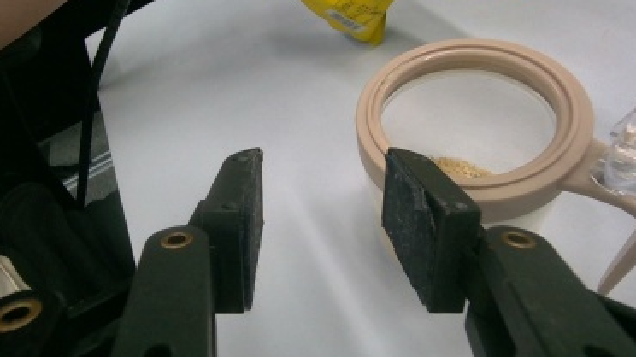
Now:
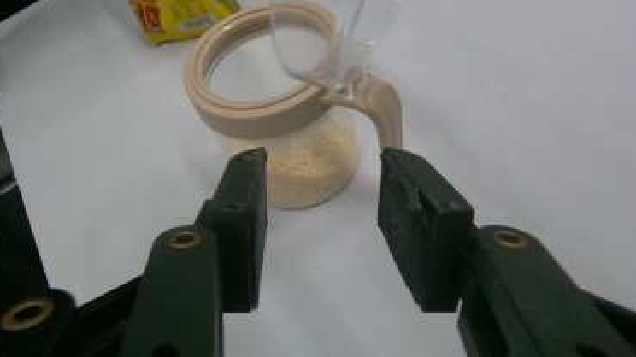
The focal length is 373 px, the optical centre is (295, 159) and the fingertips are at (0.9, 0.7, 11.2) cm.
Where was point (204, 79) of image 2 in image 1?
[379, 111]
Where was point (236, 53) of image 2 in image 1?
[427, 87]
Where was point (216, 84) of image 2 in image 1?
[388, 118]
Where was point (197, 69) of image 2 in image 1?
[377, 99]
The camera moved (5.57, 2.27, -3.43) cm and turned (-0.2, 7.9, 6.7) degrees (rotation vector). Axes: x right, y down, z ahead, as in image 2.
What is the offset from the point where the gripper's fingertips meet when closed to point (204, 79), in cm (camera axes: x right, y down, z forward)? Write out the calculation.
In image 1: (379, 111)
Lens distortion: small
Corrected for the turn = (379, 111) rotated by (0.2, -7.9, -6.7) degrees = (320, 104)
Disparity in x = 320 − 204 = 116 px
Pixels from centre = 320 − 295 = 25 px
Depth = (focal length × move right − pixels from centre × move ahead) / disparity = (373 × 5.57 − 25 × (-3.43)) / 116 = (2077.61 − (-85.75)) / 116 = 2163.36 / 116 = 18.6 cm
Right of the camera = (x − centre x) × depth / focal length = (204 − 295) × 18.6 / 373 = -4.5 cm
Down from the camera = (y − centre y) × depth / focal length = (79 − 159) × 18.6 / 373 = -4.0 cm
From the fingertips = (right, down, depth) − fingertips = (-4.5, -4.0, 18.6) − (0.9, 0.7, 11.2) = (-5.4, -4.7, 7.4) cm
If I closed now, would that point be between the fingertips? no
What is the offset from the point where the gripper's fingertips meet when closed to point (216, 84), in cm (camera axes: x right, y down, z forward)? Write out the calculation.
In image 1: (388, 118)
Lens distortion: small
Corrected for the turn = (388, 118) rotated by (0.2, -7.9, -6.7) degrees = (330, 110)
Disparity in x = 330 − 216 = 114 px
Pixels from centre = 330 − 295 = 35 px
Depth = (focal length × move right − pixels from centre × move ahead) / disparity = (373 × 5.57 − 35 × (-3.43)) / 114 = (2077.61 − (-120.05)) / 114 = 2197.66 / 114 = 19.3 cm
Right of the camera = (x − centre x) × depth / focal length = (216 − 295) × 19.3 / 373 = -4.1 cm
Down from the camera = (y − centre y) × depth / focal length = (84 − 159) × 19.3 / 373 = -3.9 cm
From the fingertips = (right, down, depth) − fingertips = (-4.1, -3.9, 19.3) − (0.9, 0.7, 11.2) = (-5.0, -4.6, 8.1) cm
If I closed now, would that point be between the fingertips? no
